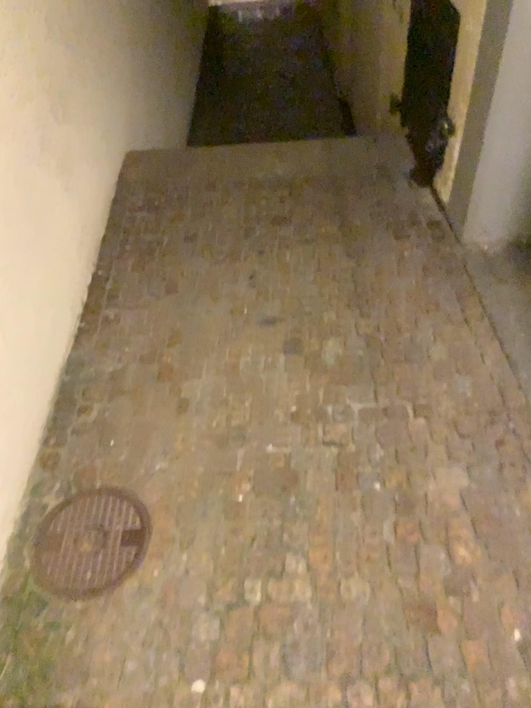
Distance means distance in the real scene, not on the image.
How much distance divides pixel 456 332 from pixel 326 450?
0.59 meters

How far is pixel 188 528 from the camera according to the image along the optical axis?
1.44m

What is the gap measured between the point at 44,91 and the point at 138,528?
133 cm

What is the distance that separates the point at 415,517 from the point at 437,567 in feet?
0.41

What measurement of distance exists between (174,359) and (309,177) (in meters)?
1.15

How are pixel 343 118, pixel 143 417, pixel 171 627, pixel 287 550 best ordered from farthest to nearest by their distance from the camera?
pixel 343 118, pixel 143 417, pixel 287 550, pixel 171 627

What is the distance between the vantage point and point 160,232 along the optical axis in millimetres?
2301

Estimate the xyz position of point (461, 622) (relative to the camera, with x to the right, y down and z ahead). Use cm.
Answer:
(42, 58, 123)

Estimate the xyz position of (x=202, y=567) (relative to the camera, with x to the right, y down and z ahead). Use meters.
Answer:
(-0.15, 0.52, 1.36)

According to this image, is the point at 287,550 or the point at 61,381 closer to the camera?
the point at 287,550

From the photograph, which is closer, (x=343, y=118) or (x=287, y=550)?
(x=287, y=550)

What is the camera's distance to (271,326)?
6.20ft

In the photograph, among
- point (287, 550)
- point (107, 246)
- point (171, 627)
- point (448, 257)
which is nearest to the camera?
point (171, 627)

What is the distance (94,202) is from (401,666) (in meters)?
1.86

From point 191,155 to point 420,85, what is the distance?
1054mm

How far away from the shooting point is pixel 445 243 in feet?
6.93

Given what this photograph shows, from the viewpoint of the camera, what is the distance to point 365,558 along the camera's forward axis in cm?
134

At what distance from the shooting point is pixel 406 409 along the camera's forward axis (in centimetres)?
162

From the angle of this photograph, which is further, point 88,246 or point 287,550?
point 88,246

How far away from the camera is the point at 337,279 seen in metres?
2.02

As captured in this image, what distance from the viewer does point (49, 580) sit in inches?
54.0

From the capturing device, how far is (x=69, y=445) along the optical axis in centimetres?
163

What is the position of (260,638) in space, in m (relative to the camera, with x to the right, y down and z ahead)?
(-0.01, 0.62, 1.24)
